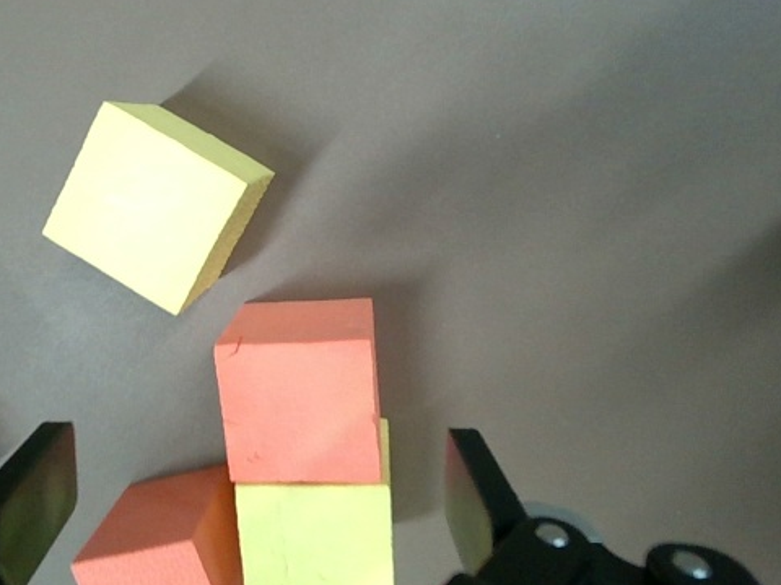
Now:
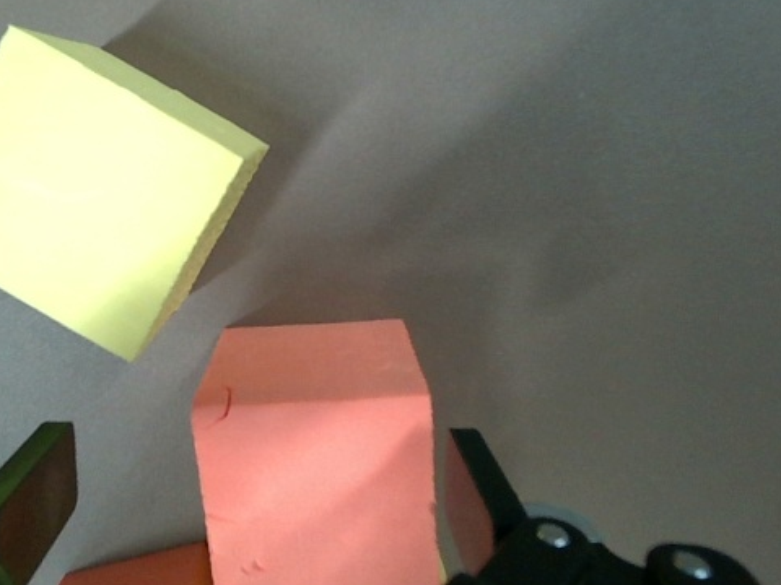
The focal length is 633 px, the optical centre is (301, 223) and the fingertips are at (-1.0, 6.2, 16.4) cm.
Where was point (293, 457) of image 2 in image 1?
[282, 381]
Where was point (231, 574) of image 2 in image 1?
[241, 462]
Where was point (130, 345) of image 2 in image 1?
[175, 304]
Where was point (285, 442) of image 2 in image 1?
[277, 371]
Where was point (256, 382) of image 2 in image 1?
[259, 333]
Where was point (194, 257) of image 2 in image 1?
[218, 249]
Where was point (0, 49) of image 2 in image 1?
[97, 117]
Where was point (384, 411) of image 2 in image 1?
[342, 351]
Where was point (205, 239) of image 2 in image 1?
[226, 237]
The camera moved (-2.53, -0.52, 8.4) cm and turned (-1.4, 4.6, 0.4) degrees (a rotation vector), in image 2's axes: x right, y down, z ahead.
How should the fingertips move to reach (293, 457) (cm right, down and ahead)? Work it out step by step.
Same point in image 1: (282, 381)
Lens distortion: small
Without the rotation = (282, 381) rotated by (1.4, -4.6, -0.4) degrees = (232, 366)
Disparity in y = 366 - 457 = -91 px
Pixels from centre = 366 - 223 = 143 px
Depth = (focal length * move down - pixels from centre * move ahead) / disparity = (633 * (-0.52) - 143 * 8.4) / (-91) = (-329.16 - 1201.2) / (-91) = -1530.36 / (-91) = 16.8 cm
Right of the camera = (x - centre x) * depth / focal length = (293 - 301) * 16.8 / 633 = -0.2 cm
Down from the camera = (y - centre y) * depth / focal length = (457 - 223) * 16.8 / 633 = 6.2 cm
Offset = (right, down, depth) - fingertips = (-0.2, 6.2, 16.8) - (-1.0, 6.2, 16.4) = (0.8, 0.0, 0.4) cm
Is that point where the fingertips would close? yes
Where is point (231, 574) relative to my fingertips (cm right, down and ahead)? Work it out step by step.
Same point in image 1: (241, 462)
Lens distortion: small
Without the rotation = (241, 462) rotated by (1.4, -4.6, -0.4) degrees = (192, 448)
Disparity in y = 448 - 574 = -126 px
Pixels from centre = 448 - 223 = 225 px
Depth = (focal length * move down - pixels from centre * move ahead) / disparity = (633 * (-0.52) - 225 * 8.4) / (-126) = (-329.16 - 1890) / (-126) = -2219.16 / (-126) = 17.6 cm
Right of the camera ≈ -2.0 cm
Down from the camera ≈ 9.9 cm
Offset = (right, down, depth) - fingertips = (-2.0, 9.9, 17.6) - (-1.0, 6.2, 16.4) = (-1.0, 3.7, 1.2) cm
Is that point where the fingertips would close? no
